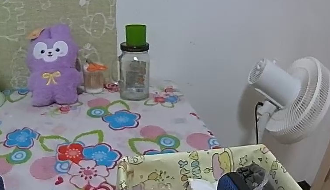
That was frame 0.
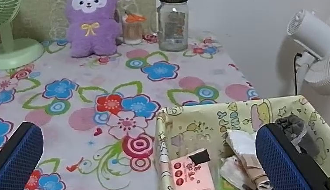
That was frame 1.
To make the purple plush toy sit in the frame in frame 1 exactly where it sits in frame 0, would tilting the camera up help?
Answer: yes
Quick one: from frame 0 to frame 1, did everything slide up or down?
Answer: up
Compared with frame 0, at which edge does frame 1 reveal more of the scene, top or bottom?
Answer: bottom
